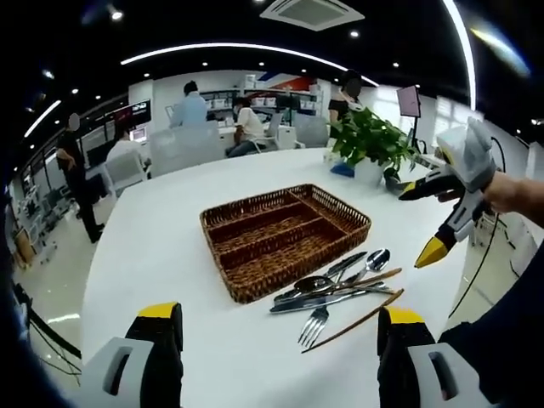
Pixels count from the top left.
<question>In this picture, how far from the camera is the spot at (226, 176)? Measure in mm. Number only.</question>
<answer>748</answer>
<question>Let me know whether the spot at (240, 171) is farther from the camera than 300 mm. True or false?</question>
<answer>True.</answer>
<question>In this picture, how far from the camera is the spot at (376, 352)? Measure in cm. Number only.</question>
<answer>18.8</answer>
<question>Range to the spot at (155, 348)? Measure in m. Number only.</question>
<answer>0.046</answer>
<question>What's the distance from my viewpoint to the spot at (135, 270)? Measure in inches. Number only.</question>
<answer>11.6</answer>
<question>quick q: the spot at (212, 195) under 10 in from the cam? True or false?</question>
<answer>False.</answer>
